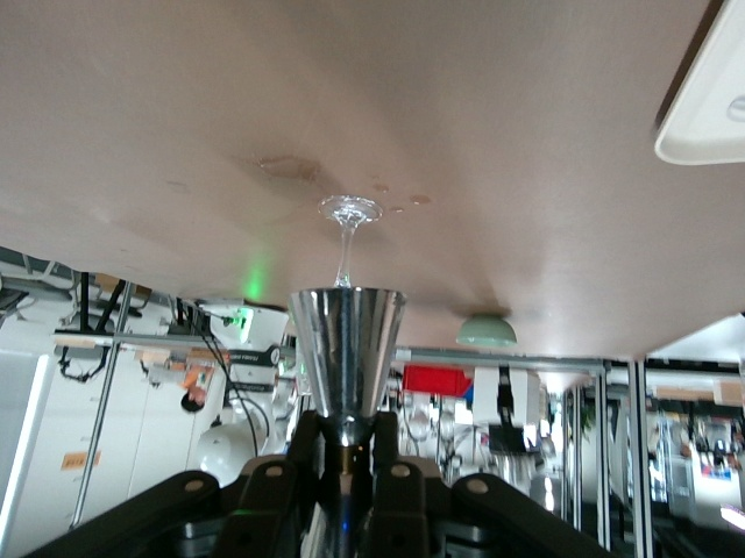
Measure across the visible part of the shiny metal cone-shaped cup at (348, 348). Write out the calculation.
Physical size ~ 4.8 cm
Edges: (348, 288), (348, 445)
Apparent size = 445 - 288 = 157 px
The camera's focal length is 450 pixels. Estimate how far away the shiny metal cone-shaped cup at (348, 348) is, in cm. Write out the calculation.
Depth = focal length * physical size / apparent size = 450 * 4.8 / 157 = 13.8 cm
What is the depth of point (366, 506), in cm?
13.3
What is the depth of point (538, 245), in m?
0.540
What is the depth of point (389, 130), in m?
0.335
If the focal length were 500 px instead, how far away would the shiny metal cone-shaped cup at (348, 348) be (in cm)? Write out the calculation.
Depth = focal length * physical size / apparent size = 500 * 4.8 / 157 = 15.3 cm
